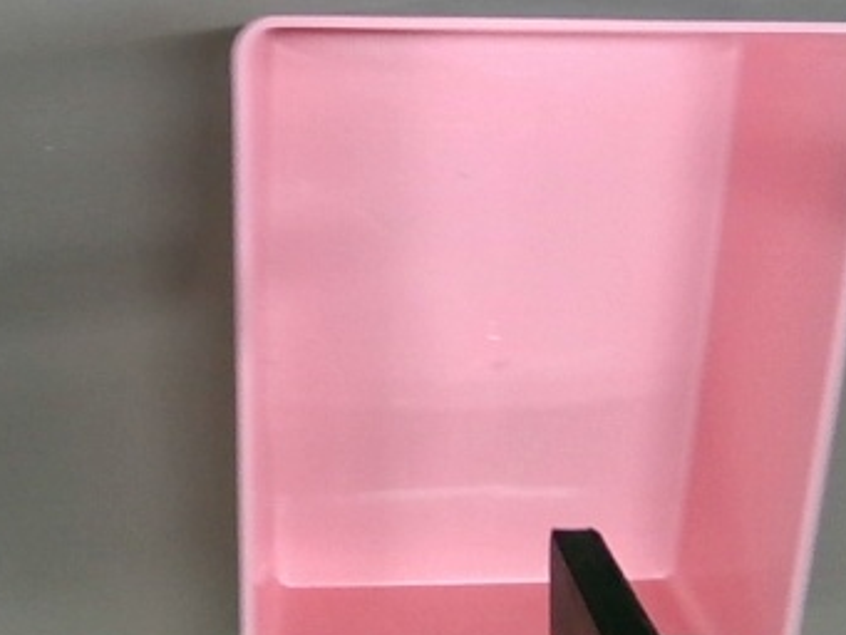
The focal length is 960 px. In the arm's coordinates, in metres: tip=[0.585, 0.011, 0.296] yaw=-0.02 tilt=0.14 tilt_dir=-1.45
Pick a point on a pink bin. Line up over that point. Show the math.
Pink bin: pixel (797, 343)
Where the gripper would land: (287, 165)
Offset right in the image ≈ 0.217 m
Offset up in the image ≈ -0.068 m
Image right, in the arm's axes = (cos(yaw), sin(yaw)) = (cos(-0.02), sin(-0.02)) = (1.000, -0.020)
Image up, in the arm's axes = (-sin(yaw), cos(yaw)) = (0.020, 1.000)
Move = offset right × image right + offset up × image up = 0.217 × (1.000, -0.020) + (-0.068) × (0.020, 1.000) = (0.216, -0.072) m
New position = tip + move = (0.585, 0.011) + (0.216, -0.072) = (0.801, -0.061) m
Length of the move = √(0.216² + (-0.072)²) = 0.228 m
Lined up to begin with (within 0.02 m)? 0.228 ≥ 0.02, so no
